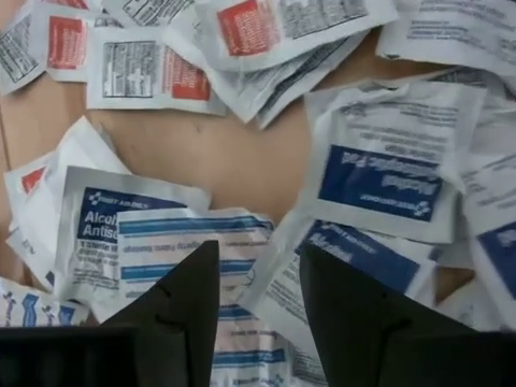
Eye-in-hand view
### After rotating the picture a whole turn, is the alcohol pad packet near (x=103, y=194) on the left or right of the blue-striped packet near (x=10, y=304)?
Right.

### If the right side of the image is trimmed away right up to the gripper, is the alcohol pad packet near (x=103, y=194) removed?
No.

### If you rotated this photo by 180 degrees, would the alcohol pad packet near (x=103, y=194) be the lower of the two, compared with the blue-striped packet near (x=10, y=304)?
Yes.

